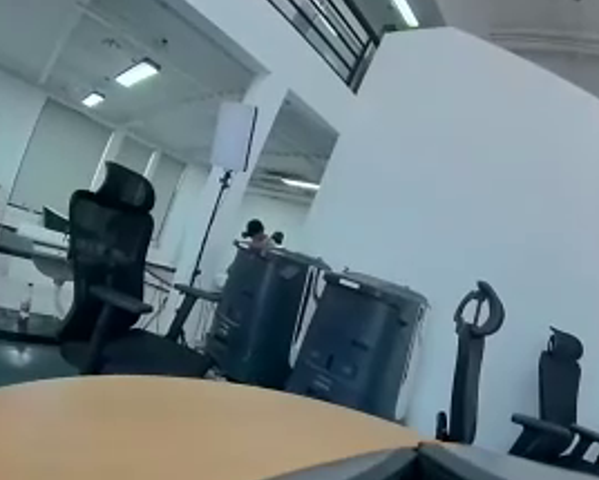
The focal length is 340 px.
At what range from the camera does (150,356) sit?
1.466 metres

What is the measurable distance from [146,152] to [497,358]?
6851mm

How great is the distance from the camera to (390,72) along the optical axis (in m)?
3.327

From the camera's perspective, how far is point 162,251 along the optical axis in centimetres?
693.4

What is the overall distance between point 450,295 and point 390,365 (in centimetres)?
81.5

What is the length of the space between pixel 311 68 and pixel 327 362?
8.563 feet

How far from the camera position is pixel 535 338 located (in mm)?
1747

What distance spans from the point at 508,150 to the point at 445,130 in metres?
0.597

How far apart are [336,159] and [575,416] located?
3.011m

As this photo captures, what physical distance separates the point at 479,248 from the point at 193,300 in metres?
1.871

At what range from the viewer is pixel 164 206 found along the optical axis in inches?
271.05

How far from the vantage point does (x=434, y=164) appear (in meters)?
2.619

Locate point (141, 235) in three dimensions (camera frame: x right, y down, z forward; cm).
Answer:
(-77.9, -3.1, 172.2)

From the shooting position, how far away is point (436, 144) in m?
2.668

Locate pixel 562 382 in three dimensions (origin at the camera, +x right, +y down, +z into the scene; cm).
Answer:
(138.7, 78.7, 134.9)

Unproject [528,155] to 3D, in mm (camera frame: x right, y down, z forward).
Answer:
(1656, -698, 2113)

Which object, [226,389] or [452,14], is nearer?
[226,389]

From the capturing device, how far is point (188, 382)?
0.632 m

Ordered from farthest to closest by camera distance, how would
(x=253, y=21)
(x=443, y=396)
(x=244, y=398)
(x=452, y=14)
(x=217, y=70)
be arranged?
1. (x=452, y=14)
2. (x=217, y=70)
3. (x=253, y=21)
4. (x=443, y=396)
5. (x=244, y=398)

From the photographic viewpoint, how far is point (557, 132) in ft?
6.579

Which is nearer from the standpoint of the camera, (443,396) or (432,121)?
(443,396)

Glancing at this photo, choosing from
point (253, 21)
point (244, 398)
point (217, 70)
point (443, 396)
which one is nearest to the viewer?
point (244, 398)

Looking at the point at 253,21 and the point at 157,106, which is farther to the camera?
the point at 157,106
